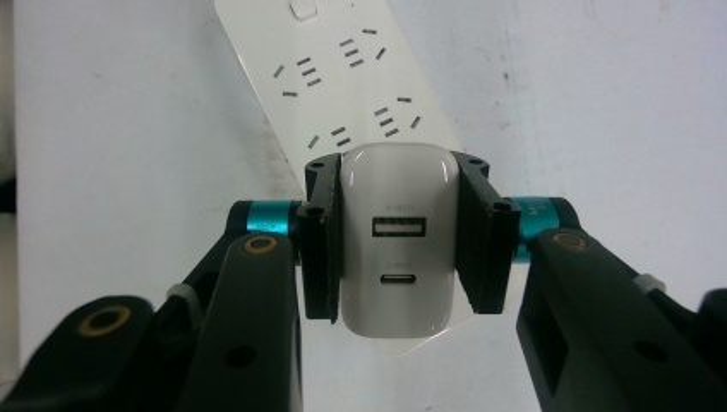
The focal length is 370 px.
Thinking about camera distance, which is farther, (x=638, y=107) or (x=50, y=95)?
(x=638, y=107)

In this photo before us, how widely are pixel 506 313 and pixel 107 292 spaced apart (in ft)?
0.761

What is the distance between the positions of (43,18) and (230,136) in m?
0.130

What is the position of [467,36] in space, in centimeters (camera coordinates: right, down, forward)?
(6.7, -10.8, 23.8)

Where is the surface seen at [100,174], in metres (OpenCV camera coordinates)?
(-0.152, -0.018, 0.214)

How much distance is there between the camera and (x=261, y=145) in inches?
8.74

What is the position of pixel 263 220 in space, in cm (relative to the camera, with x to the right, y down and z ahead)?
(-2.1, 0.3, 8.0)

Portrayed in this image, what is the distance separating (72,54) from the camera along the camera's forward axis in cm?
21.9

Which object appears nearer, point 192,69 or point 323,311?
point 323,311

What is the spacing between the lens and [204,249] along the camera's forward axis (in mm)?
214

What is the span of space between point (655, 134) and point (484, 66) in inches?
4.80

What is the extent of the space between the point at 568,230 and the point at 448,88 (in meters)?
0.176

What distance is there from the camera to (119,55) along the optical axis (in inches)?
8.68

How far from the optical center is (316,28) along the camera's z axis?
20.0 cm

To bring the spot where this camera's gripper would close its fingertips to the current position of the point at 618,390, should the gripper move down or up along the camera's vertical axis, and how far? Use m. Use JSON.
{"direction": "down", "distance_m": 0.016}

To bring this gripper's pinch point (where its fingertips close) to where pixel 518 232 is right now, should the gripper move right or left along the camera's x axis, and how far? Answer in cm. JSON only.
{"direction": "right", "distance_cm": 2.5}

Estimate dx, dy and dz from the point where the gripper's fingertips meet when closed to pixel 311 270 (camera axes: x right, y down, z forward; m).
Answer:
(-0.020, 0.007, -0.033)

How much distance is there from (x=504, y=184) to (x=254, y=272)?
7.83 inches

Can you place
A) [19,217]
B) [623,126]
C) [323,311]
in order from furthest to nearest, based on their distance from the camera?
[623,126], [19,217], [323,311]

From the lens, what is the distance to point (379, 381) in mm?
215

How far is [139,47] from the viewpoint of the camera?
0.222 m

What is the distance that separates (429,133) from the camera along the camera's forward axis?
0.654 ft

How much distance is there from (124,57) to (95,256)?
11.8 cm

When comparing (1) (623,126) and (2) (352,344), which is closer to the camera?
(2) (352,344)

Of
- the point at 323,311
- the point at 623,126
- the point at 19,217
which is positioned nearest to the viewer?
the point at 323,311

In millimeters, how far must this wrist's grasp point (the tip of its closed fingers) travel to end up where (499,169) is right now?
144

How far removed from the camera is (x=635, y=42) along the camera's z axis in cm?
24.7
